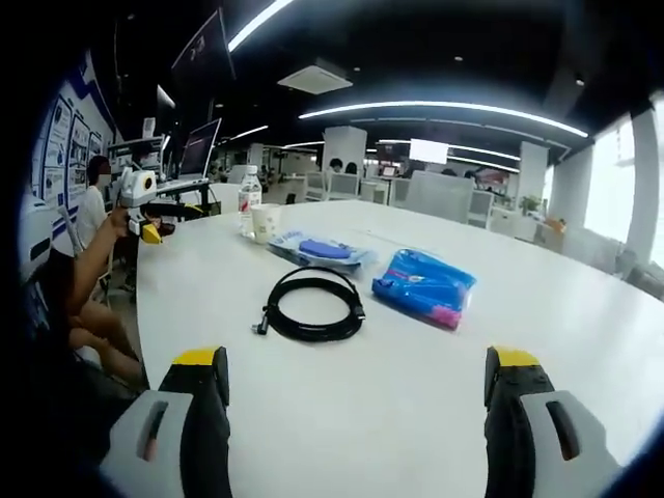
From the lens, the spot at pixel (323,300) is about 12in away.
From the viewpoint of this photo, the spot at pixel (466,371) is 7in away.
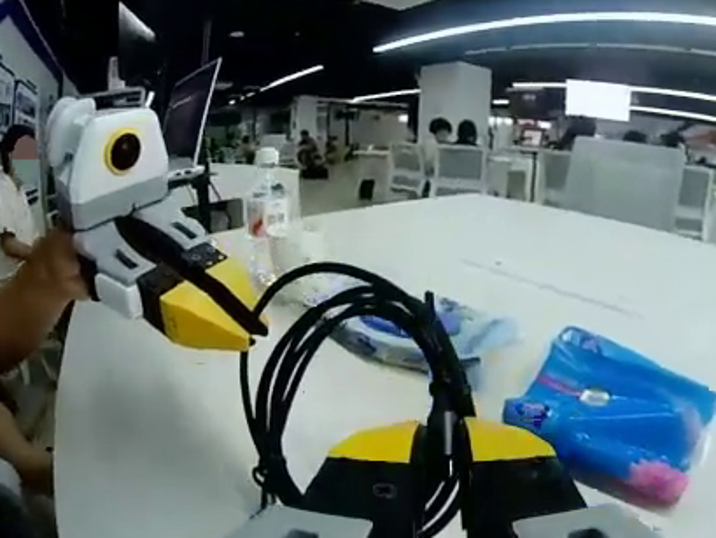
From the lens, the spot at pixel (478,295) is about 17in away.
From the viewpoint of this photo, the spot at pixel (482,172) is 115in away.
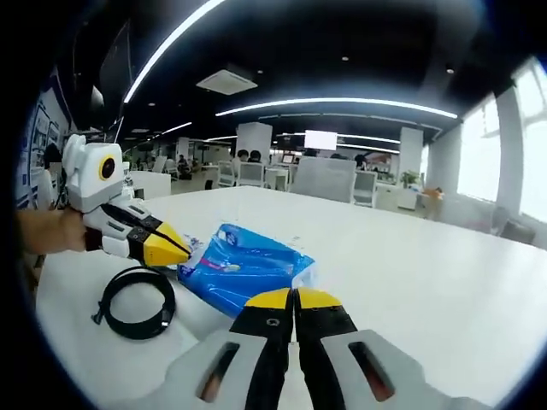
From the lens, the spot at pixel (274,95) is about 143in away.
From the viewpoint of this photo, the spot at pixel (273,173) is 143in away.
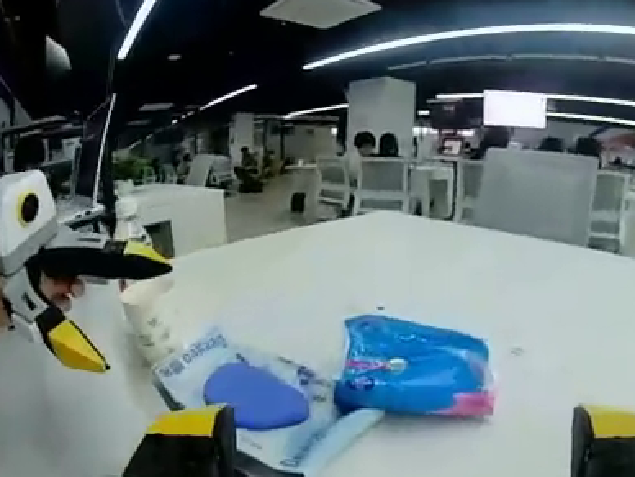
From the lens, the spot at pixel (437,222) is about 39in away.
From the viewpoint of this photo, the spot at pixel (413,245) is 30in away.
